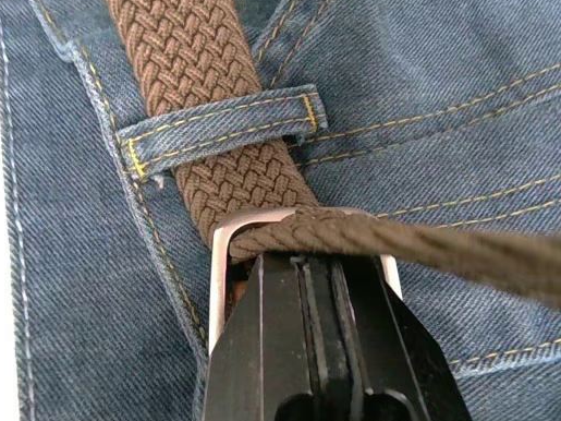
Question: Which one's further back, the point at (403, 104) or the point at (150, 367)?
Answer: The point at (403, 104).

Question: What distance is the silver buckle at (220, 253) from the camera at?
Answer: 85 mm.

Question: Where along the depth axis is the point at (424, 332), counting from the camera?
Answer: 62 mm.

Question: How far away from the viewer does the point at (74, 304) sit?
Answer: 96 mm.

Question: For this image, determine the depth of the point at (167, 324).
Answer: 96 mm.

